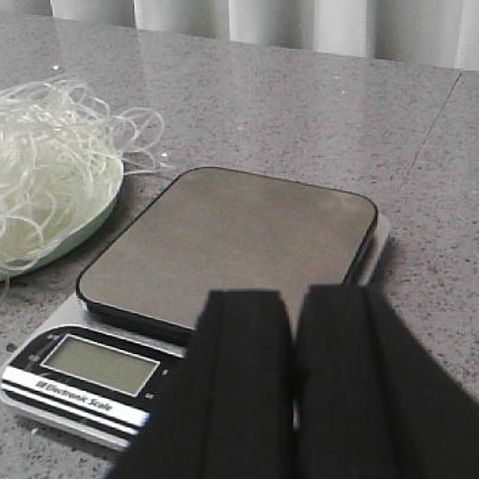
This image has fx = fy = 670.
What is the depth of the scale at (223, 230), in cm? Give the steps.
Physical span ≈ 21.5 cm
Edges: (12, 407), (333, 188)
Apparent span = √((333 - 12)² + (407 - 188)²) = 389 px
Depth = focal length × physical span / apparent span = 670 × 21.5 / 389 = 37.0 cm
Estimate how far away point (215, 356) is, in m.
0.09
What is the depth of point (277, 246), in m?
0.38
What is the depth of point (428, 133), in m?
0.56
